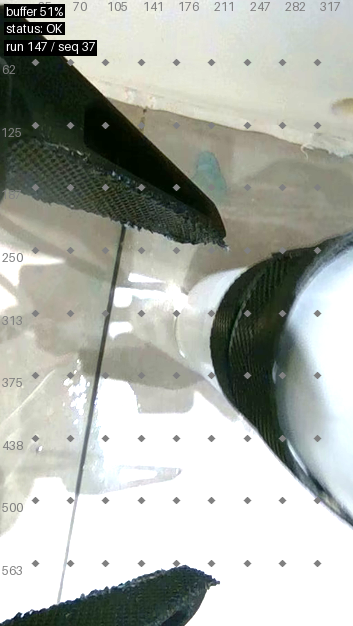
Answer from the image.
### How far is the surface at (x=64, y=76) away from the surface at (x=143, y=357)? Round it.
18 cm.

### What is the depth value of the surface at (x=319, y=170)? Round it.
26 cm.

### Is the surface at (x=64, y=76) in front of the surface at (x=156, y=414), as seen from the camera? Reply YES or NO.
YES.

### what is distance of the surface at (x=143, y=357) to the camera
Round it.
25 cm.

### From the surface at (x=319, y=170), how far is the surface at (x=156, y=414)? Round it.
16 cm.

